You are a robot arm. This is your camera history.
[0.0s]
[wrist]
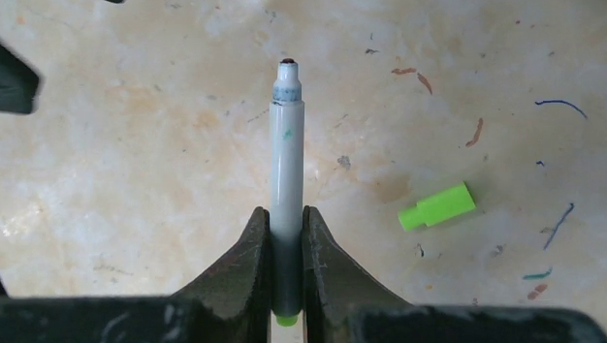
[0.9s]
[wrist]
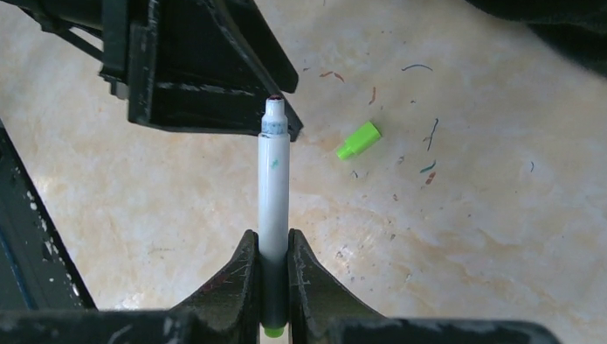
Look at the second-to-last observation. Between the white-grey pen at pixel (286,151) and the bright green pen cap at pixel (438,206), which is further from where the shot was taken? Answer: bright green pen cap
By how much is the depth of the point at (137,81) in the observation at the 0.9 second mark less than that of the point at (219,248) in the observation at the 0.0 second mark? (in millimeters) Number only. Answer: 82
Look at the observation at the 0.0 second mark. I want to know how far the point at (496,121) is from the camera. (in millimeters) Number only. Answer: 195
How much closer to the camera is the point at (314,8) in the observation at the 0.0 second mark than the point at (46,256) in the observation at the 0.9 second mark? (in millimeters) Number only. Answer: 180
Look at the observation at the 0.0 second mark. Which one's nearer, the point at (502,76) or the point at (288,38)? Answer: point at (502,76)
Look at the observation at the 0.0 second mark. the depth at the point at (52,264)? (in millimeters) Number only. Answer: 291
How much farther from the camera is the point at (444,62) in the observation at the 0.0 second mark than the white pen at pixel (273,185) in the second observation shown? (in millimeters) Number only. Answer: 91
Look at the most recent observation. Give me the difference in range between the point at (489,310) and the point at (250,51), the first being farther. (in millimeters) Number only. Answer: 68
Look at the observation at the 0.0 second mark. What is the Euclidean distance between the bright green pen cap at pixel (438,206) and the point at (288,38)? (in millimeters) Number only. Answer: 117
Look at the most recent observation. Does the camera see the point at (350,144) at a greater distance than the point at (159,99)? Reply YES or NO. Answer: YES.
